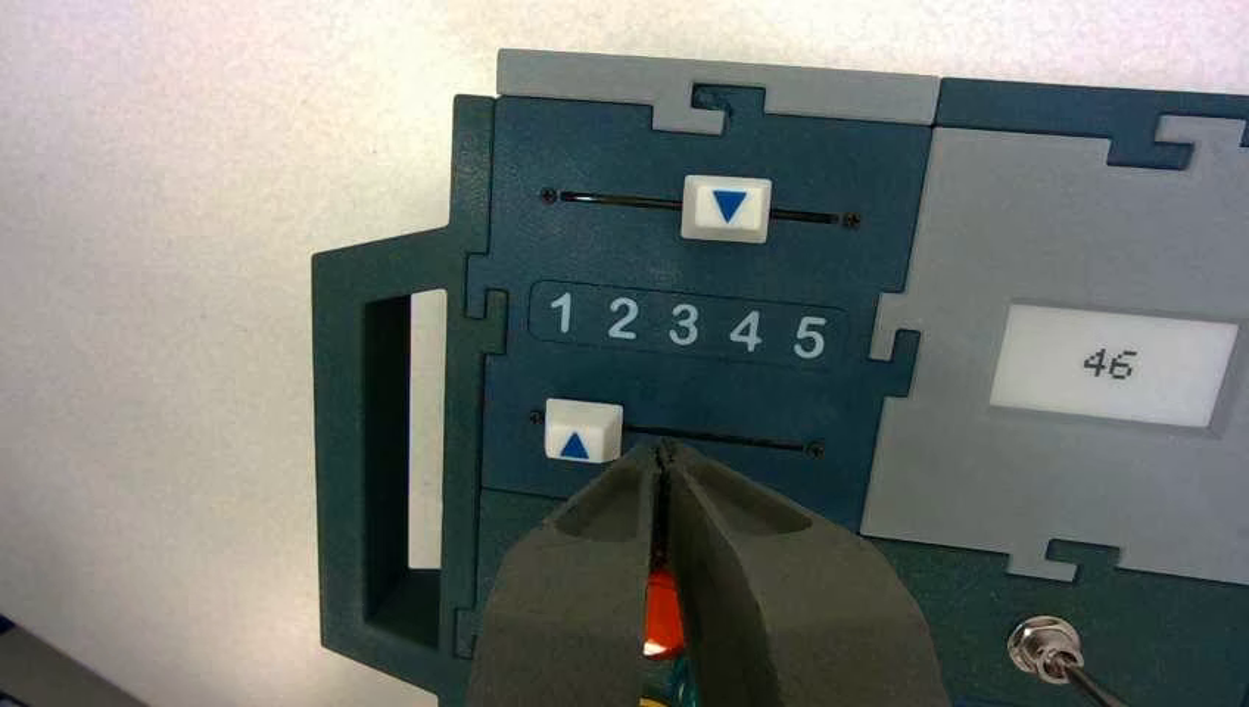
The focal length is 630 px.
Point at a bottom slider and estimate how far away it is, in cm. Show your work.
Position in the image: (585, 430)
Endpoints: (544, 427), (621, 435)
Size in the image = √((621 − 544)² + (435 − 427)²) = 77 px
Physical size ≈ 1.9 cm
Depth = focal length × physical size / size in the image = 630 × 1.9 / 77 = 15.5 cm
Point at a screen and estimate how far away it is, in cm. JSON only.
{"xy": [1115, 370], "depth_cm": 14.4}
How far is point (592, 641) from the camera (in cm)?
6.9
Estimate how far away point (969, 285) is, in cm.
14.4
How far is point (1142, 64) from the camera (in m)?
0.205
